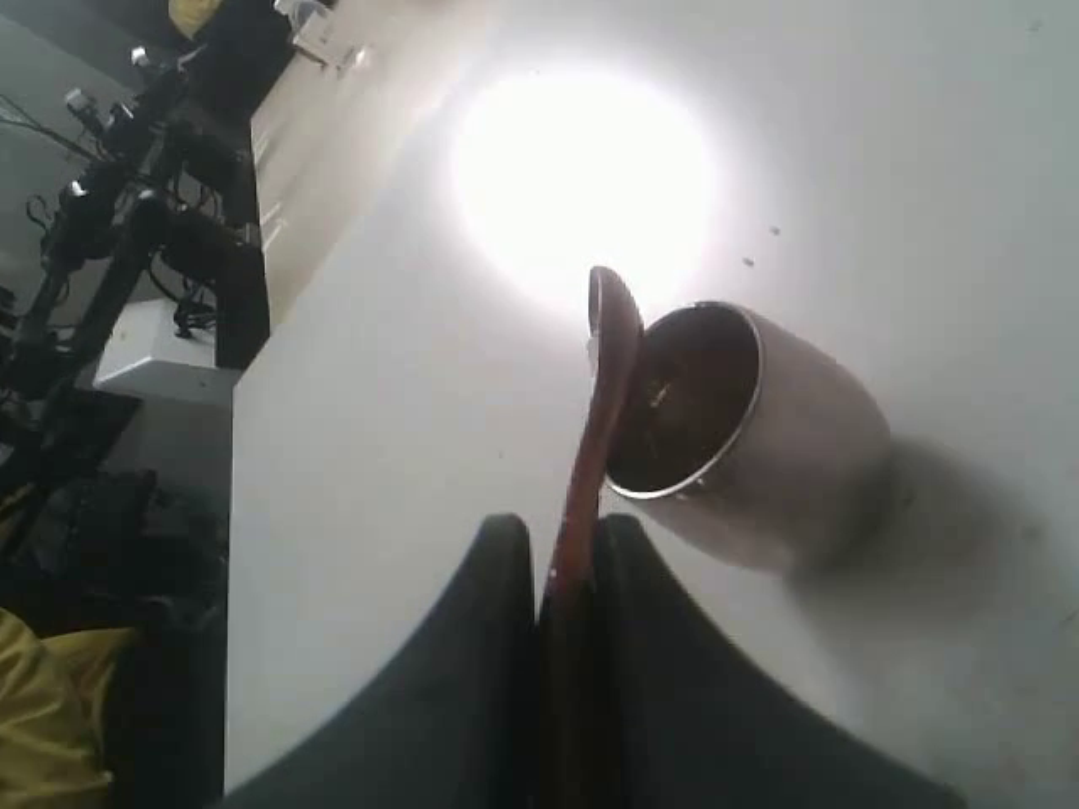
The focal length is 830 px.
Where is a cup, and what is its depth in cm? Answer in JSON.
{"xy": [742, 430], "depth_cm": 21.9}
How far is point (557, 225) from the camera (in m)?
0.53
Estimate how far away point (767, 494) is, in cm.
23.0
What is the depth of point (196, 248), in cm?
126.1
